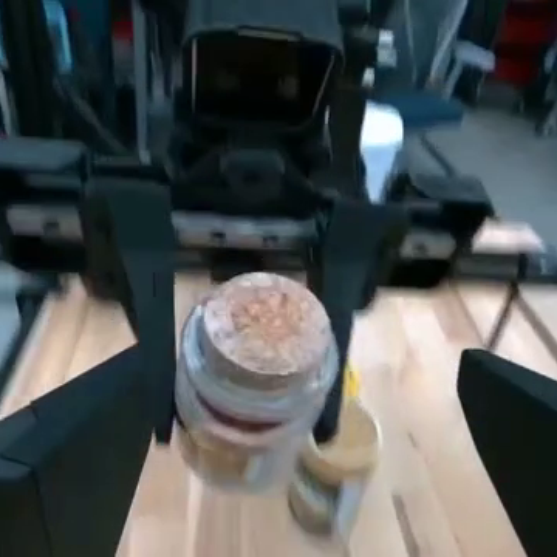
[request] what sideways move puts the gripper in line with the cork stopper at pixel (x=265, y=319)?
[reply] 0.011 metres left.
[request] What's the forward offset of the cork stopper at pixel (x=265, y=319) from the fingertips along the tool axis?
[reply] 0.012 metres.
